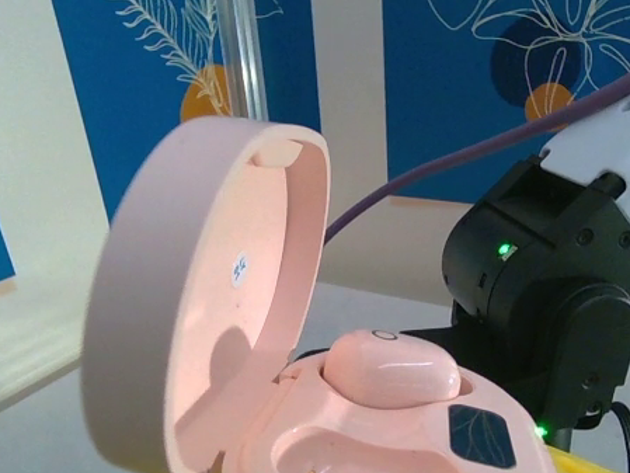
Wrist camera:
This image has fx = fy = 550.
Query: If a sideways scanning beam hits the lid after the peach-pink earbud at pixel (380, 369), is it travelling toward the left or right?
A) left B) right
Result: A)
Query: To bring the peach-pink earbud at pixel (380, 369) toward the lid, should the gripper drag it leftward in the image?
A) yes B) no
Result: A)
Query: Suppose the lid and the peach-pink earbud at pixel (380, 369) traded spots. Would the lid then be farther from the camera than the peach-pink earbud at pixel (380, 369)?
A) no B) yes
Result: B)
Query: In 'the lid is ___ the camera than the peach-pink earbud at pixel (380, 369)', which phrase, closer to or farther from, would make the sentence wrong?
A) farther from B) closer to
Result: A)
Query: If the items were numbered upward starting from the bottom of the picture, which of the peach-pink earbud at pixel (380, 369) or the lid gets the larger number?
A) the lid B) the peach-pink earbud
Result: A)
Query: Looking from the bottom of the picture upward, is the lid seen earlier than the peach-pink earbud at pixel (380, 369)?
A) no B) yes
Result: A)
